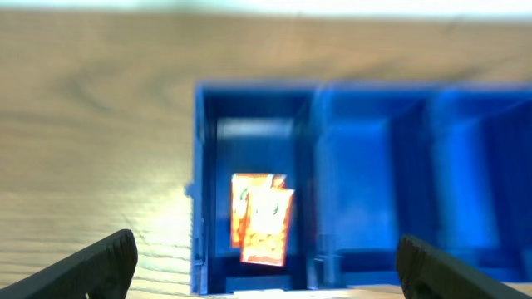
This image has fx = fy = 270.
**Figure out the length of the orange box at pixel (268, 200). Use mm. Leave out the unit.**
63

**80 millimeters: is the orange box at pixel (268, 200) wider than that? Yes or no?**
No.

